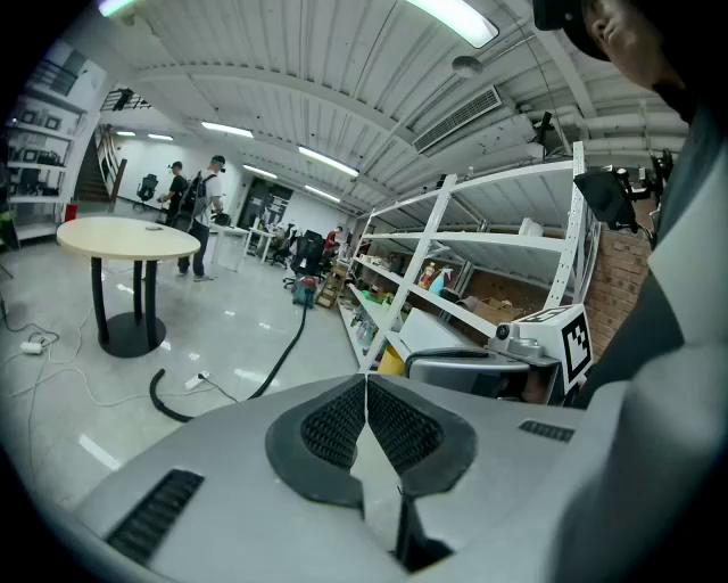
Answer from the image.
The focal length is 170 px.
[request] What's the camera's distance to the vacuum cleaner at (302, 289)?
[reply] Its depth is about 103.3 in.
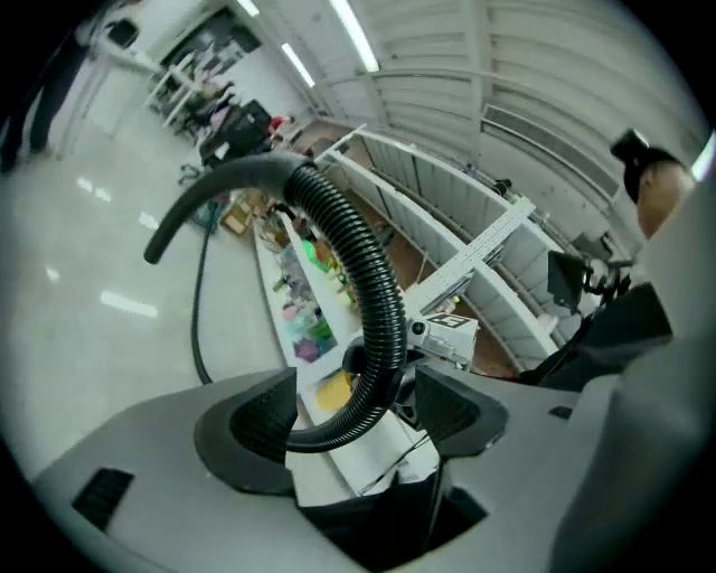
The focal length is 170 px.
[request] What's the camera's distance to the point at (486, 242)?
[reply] Its depth is about 30.1 in.
